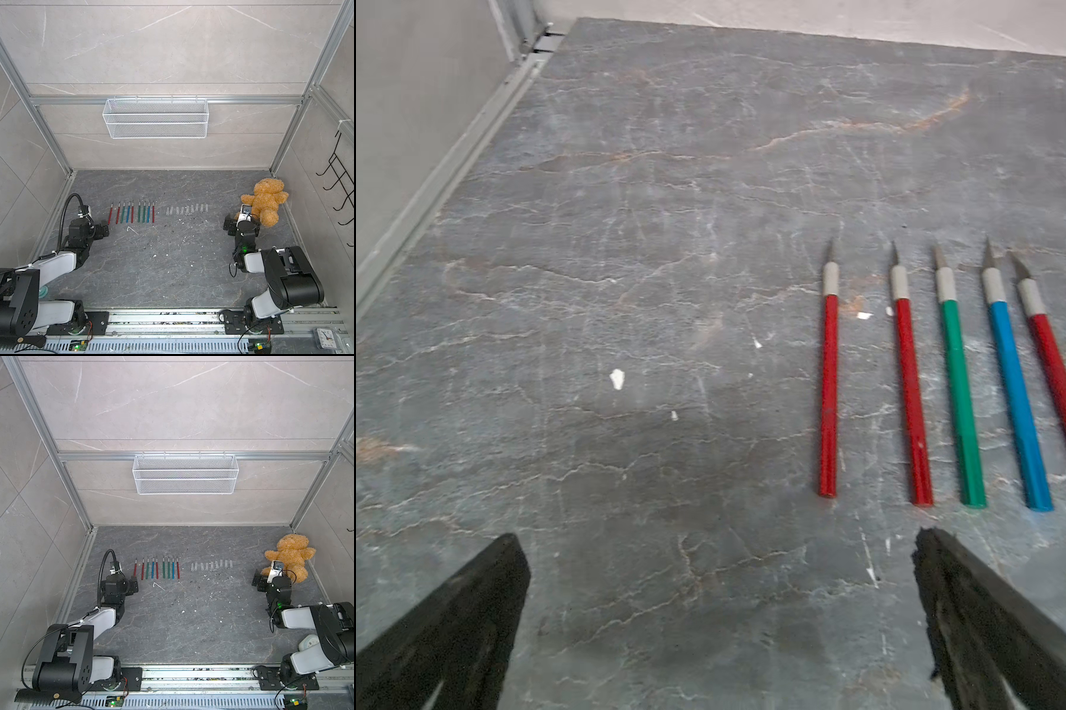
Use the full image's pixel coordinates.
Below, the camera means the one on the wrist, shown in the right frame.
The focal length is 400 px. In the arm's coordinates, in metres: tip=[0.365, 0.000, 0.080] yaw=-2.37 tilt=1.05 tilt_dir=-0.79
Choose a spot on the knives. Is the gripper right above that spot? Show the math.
Knives: pixel (1019, 406)
Spot straight below the gripper: (726, 585)
Error right in the picture ≈ 0.131 m
Error up in the picture ≈ 0.064 m
Picture right, in the arm's axes = (cos(yaw), sin(yaw)) = (cos(-2.37), sin(-2.37)) = (-0.717, -0.697)
Picture up, in the arm's axes = (-sin(yaw), cos(yaw)) = (0.697, -0.717)
Move = error right × picture right + error up × picture up = 0.131 × (-0.717, -0.697) + 0.064 × (0.697, -0.717) = (-0.049, -0.137) m
New position = tip + move = (0.365, 0.000) + (-0.049, -0.137) = (0.316, -0.137) m
Distance to move = √((-0.049)² + (-0.137)²) = 0.145 m
Lined up (within 0.02 m)? 0.145 ≥ 0.02, so no
